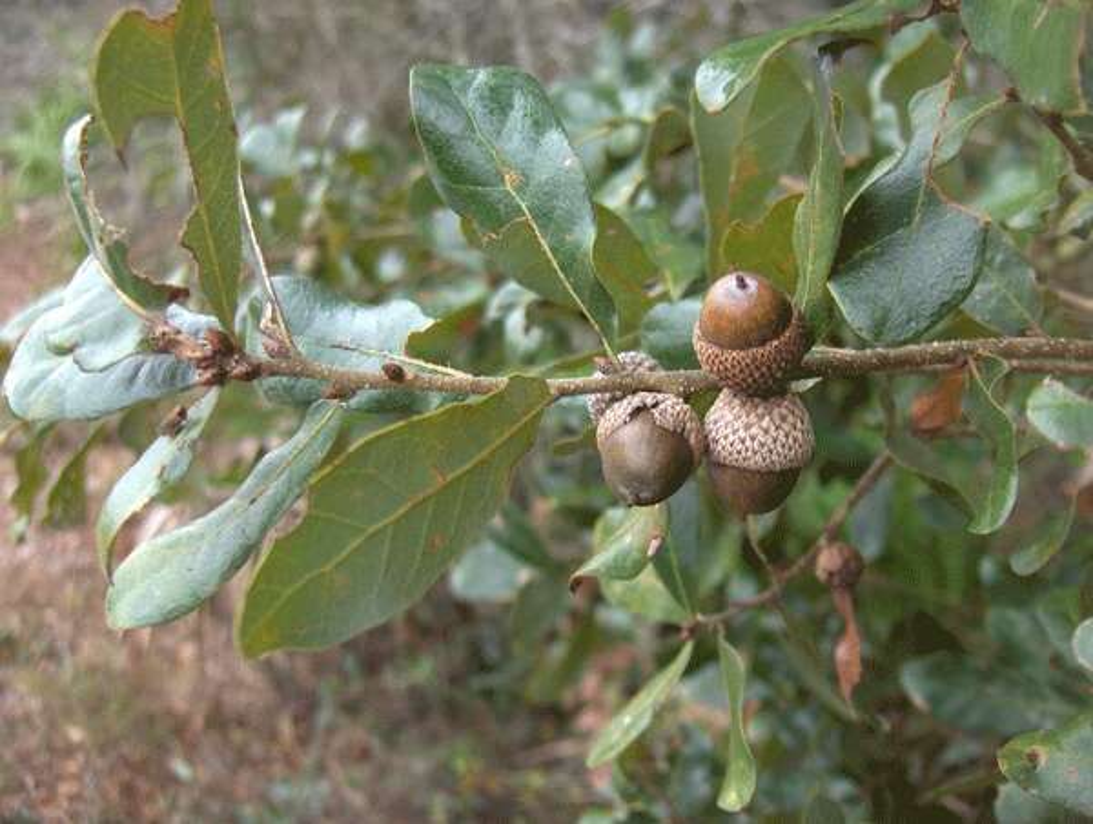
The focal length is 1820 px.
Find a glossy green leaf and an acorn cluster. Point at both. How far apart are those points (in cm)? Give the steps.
Glossy green leaf: at (390, 520), depth ≈ 20.2 cm
Acorn cluster: at (735, 422), depth ≈ 20.9 cm
Difference in the image plane ≈ 4.0 cm
Depth difference = 20.9 - 20.2 = 0.7 cm
Distance = √(difference in the image plane² + depth difference²) = √(4.0² + 0.7²) = 4.1 cm
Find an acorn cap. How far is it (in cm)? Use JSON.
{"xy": [758, 432], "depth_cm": 20.8}
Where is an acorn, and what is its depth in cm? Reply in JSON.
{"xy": [749, 334], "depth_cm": 20.3}
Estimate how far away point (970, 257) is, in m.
0.213
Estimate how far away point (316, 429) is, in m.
0.213
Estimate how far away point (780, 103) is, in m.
0.266
